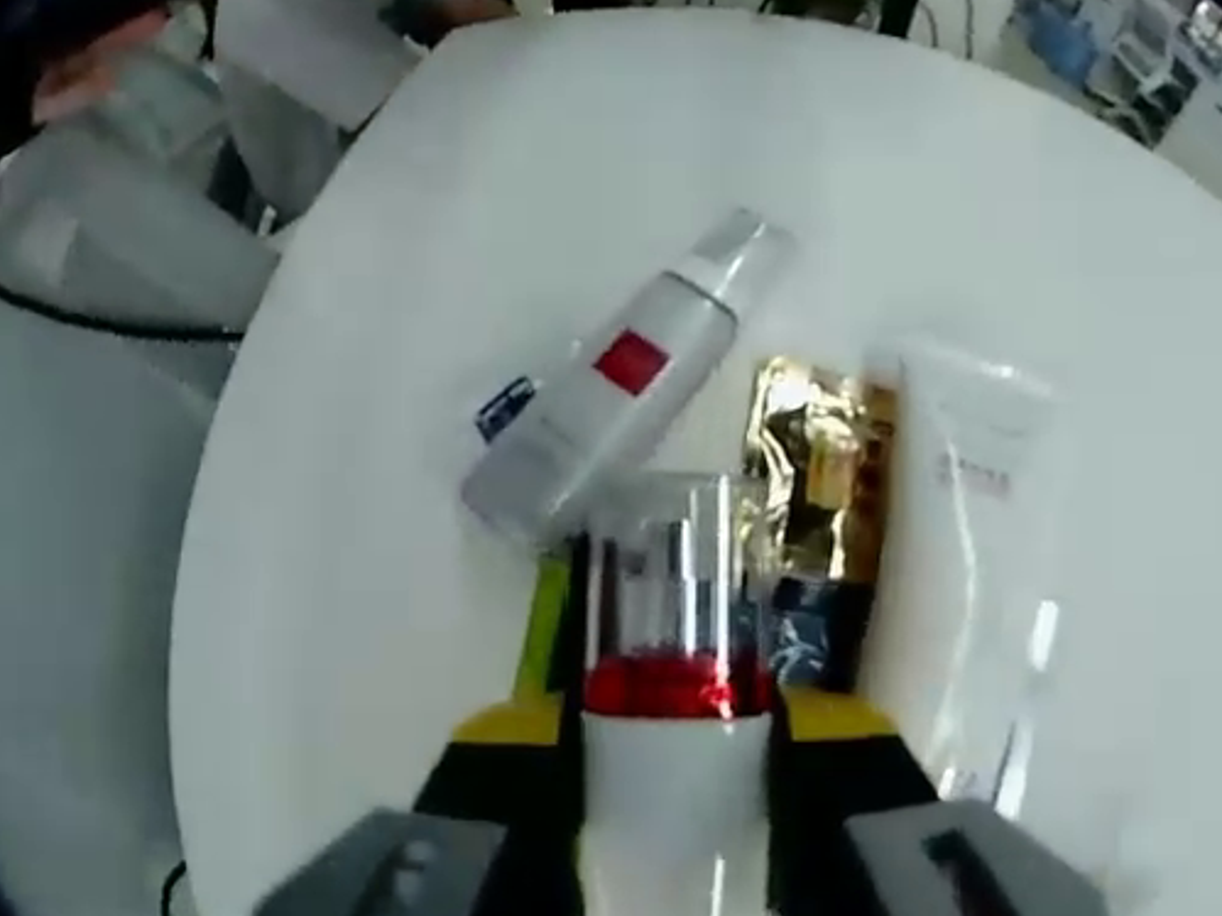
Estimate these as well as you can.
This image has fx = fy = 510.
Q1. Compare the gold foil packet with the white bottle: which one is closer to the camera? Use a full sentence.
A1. Comparing the gold foil packet and the white bottle, the smaller distance from the camera belongs to the white bottle.

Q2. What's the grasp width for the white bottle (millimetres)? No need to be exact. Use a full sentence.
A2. To fit around the white bottle, the fingers should spread 29 mm.

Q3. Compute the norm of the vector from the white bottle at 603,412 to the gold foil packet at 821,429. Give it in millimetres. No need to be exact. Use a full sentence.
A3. The Euclidean distance from the white bottle at 603,412 to the gold foil packet at 821,429 measures 67 mm.

